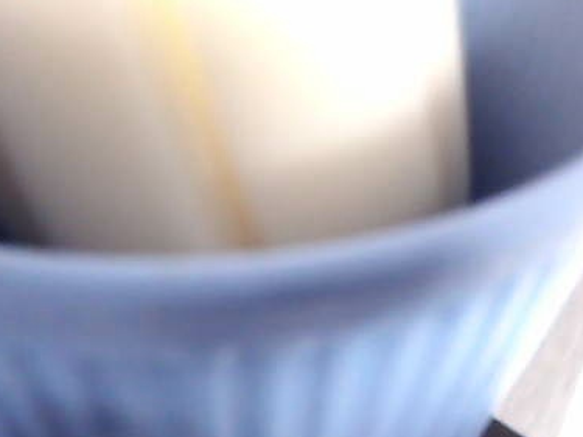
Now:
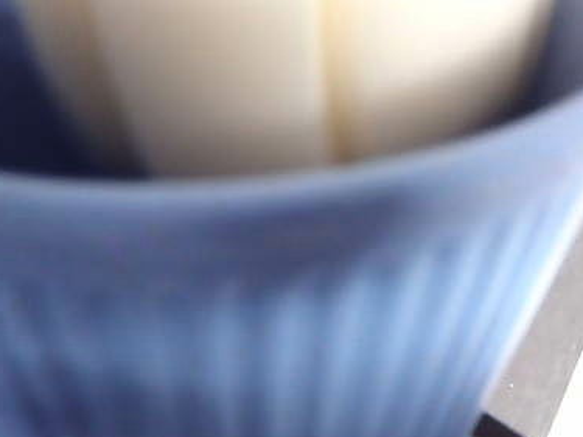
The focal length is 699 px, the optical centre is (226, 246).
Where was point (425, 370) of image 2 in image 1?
moved
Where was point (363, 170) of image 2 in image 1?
moved
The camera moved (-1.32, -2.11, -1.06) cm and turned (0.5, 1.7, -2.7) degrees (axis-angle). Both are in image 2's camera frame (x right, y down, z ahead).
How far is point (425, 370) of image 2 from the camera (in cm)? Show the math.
Same point in image 1: it moved, so can't triangulate
Estimated depth ≈ 6.7 cm
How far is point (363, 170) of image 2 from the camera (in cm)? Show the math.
Same point in image 1: it moved, so can't triangulate
Estimated depth ≈ 5.6 cm
